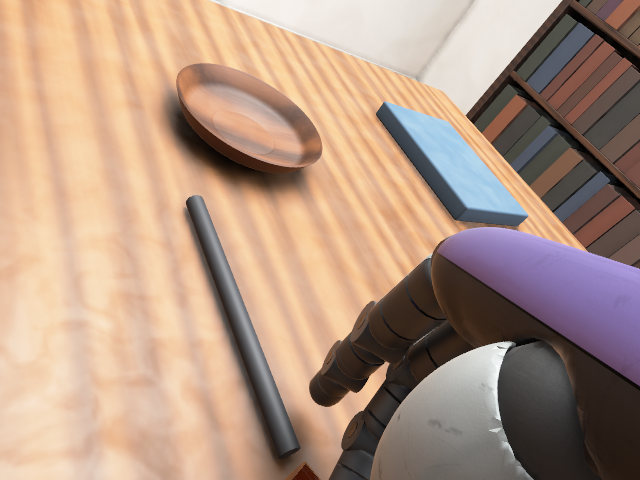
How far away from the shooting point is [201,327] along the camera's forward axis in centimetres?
35.2

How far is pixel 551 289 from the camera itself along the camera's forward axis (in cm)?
12.9

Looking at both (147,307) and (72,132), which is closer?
(147,307)

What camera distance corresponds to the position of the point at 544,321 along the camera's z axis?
0.124 metres

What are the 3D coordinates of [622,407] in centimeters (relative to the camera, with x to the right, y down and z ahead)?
(5.9, 3.3, 9.4)

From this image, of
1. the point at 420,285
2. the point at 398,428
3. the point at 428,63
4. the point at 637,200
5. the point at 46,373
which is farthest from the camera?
the point at 428,63

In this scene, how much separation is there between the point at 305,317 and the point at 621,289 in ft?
1.047

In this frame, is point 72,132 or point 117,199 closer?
point 117,199

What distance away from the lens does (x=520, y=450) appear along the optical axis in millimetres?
113

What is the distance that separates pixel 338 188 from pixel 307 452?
1.134 feet

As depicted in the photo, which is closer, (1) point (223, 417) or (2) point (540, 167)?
(1) point (223, 417)

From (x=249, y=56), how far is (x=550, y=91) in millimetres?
2183

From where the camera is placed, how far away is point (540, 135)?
8.054ft

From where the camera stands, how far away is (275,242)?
464 mm

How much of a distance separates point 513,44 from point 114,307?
339.8 cm

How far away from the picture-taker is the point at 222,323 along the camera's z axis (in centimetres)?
36.5

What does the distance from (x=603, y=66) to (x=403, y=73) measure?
1.602 metres

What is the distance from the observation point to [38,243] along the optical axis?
0.329 meters

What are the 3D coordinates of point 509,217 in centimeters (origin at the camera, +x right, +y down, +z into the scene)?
(31.3, -3.7, 79.1)

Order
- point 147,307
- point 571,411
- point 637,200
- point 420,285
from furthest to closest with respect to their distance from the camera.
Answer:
point 637,200 → point 147,307 → point 420,285 → point 571,411

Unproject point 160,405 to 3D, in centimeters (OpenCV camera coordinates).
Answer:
(-9.9, 10.3, 29.7)

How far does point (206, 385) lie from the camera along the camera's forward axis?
0.323 m
